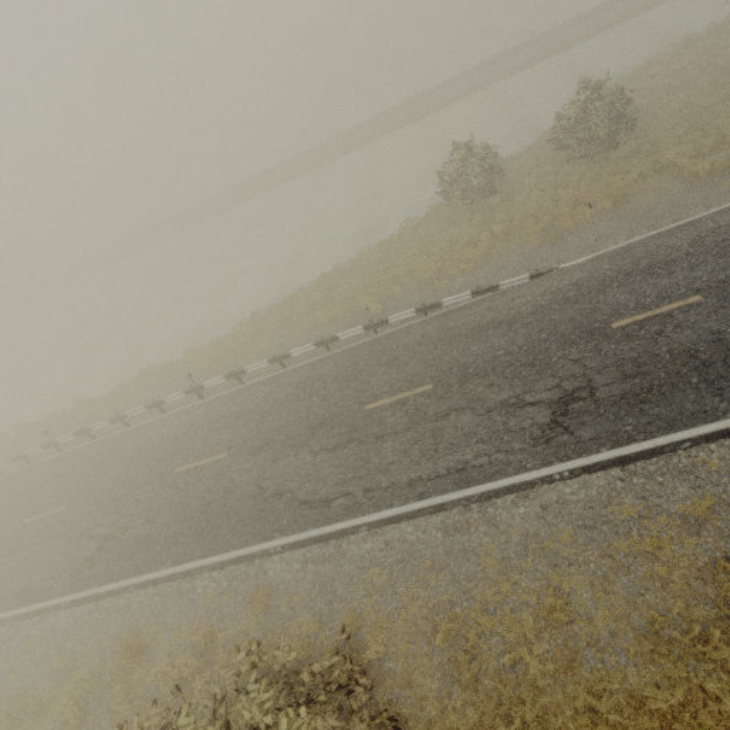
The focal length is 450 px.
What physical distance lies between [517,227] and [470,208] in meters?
3.89

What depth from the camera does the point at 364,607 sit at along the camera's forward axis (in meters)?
10.4

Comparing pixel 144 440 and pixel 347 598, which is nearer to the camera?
pixel 347 598

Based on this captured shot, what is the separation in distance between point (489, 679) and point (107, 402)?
21.9m

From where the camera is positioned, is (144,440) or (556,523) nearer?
(556,523)

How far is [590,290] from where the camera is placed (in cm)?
1363

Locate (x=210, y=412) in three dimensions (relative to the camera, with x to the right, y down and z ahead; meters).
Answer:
(-6.08, 1.80, 18.15)

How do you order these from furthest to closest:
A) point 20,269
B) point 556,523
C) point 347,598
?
point 20,269 > point 347,598 > point 556,523

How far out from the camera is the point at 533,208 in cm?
1827

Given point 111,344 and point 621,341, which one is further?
point 111,344

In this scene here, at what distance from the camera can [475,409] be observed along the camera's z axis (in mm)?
12394

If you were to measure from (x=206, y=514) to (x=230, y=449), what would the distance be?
2339mm

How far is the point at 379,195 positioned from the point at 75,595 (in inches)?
996

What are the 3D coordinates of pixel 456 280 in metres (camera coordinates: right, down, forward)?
(3.59, -3.36, 17.55)

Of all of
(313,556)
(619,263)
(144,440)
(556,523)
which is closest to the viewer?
(556,523)

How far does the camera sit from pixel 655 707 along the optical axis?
705 cm
